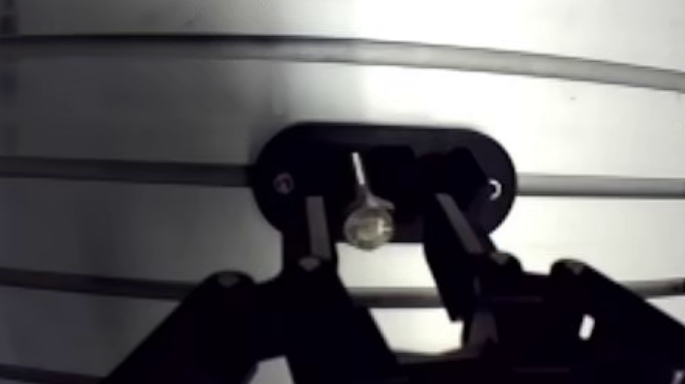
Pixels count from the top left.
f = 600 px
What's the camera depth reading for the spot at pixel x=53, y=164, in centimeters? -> 22.6
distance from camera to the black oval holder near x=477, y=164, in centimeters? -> 21.5
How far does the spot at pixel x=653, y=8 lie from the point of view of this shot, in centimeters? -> 23.4
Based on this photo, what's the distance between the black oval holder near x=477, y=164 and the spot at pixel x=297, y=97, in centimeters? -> 7.2
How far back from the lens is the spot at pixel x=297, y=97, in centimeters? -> 22.6
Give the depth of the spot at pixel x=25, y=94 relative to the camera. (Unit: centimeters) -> 21.3
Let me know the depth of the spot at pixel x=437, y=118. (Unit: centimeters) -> 23.3
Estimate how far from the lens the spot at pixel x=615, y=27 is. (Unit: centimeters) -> 23.4
